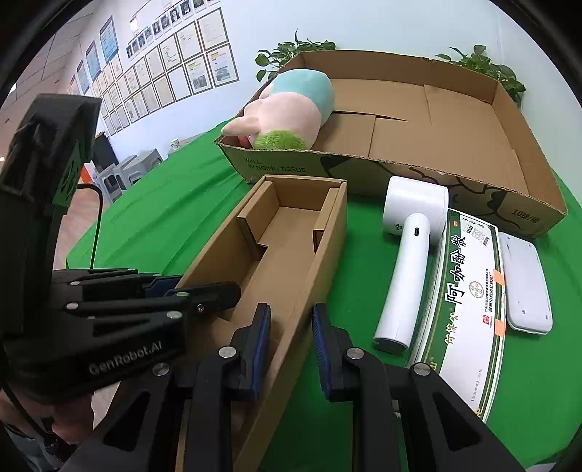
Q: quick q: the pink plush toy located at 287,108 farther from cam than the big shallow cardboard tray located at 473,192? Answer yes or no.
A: yes
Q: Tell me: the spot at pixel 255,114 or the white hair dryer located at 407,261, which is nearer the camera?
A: the white hair dryer located at 407,261
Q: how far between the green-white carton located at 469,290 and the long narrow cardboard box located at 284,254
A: ~5.5 in
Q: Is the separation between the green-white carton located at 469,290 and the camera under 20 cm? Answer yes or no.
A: yes
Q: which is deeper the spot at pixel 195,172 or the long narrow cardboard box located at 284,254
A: the spot at pixel 195,172
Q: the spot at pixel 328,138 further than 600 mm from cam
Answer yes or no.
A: no
